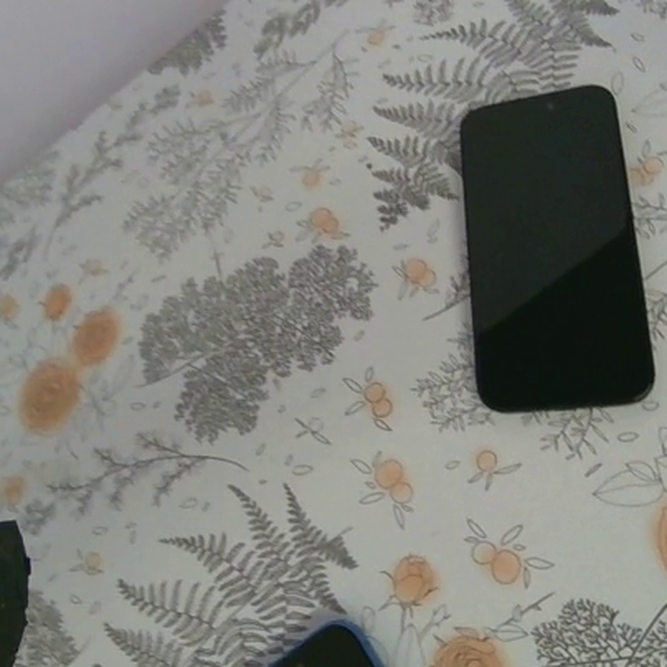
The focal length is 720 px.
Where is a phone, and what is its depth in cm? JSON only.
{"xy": [563, 352], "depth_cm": 29.7}
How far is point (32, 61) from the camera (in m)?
0.415
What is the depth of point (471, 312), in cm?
31.5
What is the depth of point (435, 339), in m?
0.325
